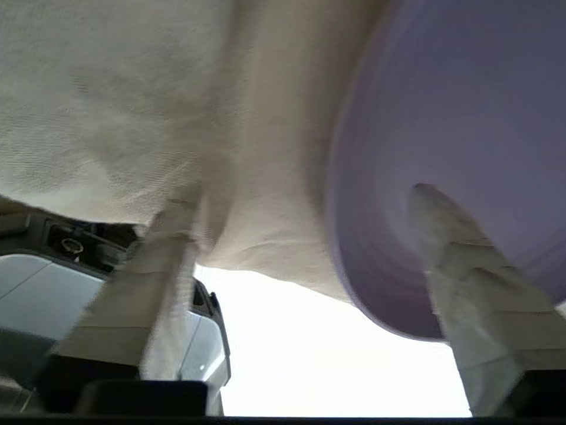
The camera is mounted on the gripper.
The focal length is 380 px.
### In terms of depth, which comes first from the camera: point (311,219) or point (10,174)?
Point (10,174)

### which is deeper point (561,275) or point (397,162)
Point (561,275)

### What is the distance between the camera and point (239,136), in inches? Round it.
Roughly 5 inches

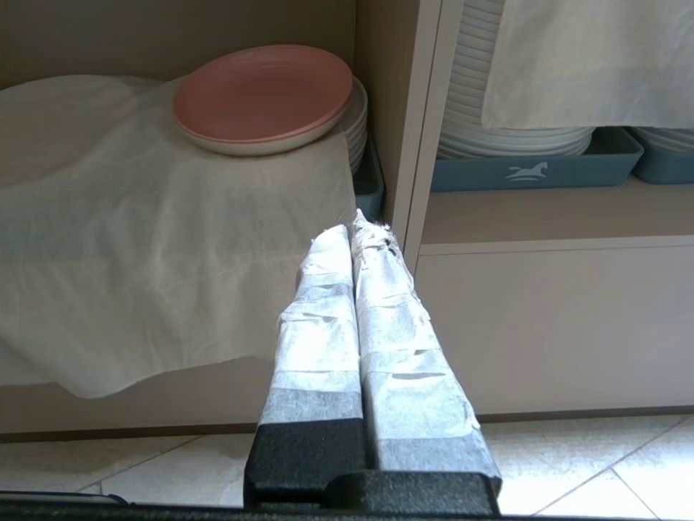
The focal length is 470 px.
### which is deeper point (102,68) or point (324,109)
Point (102,68)

### What is the distance between the camera and point (225,257), in inches? Round it.
Roughly 18 inches

